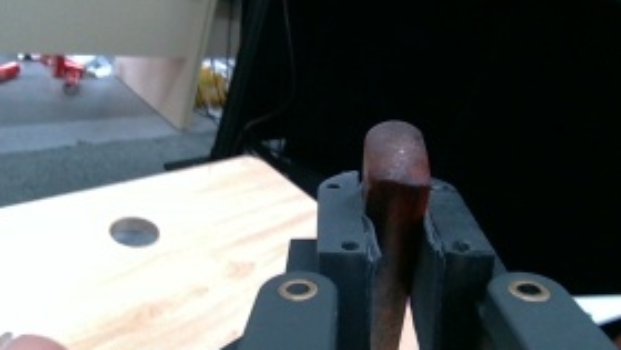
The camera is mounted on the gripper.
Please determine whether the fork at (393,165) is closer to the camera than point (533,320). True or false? False
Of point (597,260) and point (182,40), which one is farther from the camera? Point (182,40)
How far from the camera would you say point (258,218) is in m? 0.609 m
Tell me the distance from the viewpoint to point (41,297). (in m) 0.416 m
